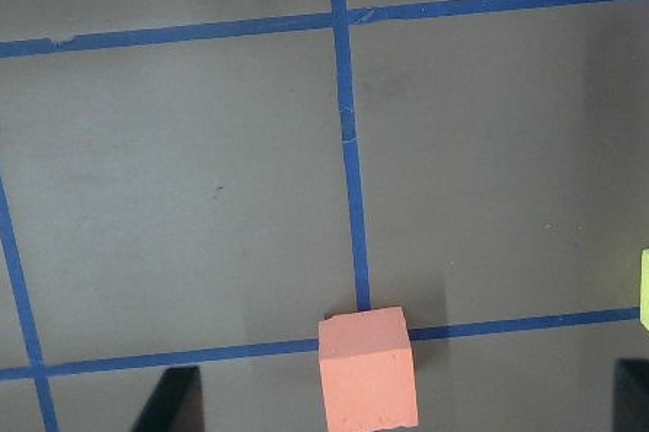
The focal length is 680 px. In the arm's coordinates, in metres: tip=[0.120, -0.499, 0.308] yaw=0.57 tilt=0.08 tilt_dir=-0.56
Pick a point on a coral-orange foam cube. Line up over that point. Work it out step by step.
Coral-orange foam cube: pixel (365, 351)
Going straight down, the gripper lands at: (356, 136)
Error right in the image ≈ 0.001 m
Error up in the image ≈ -0.134 m
Image right, in the arm's axes = (cos(yaw), sin(yaw)) = (cos(0.57), sin(0.57)) = (0.842, 0.540)
Image up, in the arm's axes = (-sin(yaw), cos(yaw)) = (-0.540, 0.842)
Move = error right · image right + error up · image up = 0.001 · (0.842, 0.540) + (-0.134) · (-0.540, 0.842) = (0.073, -0.112) m
Goal = tip + move = (0.120, -0.499) + (0.073, -0.112) = (0.193, -0.611) m
Length of the move = √(0.073² + (-0.112)²) = 0.134 m
Lined up before moving (within 0.02 m)? 0.134 ≥ 0.02, so no
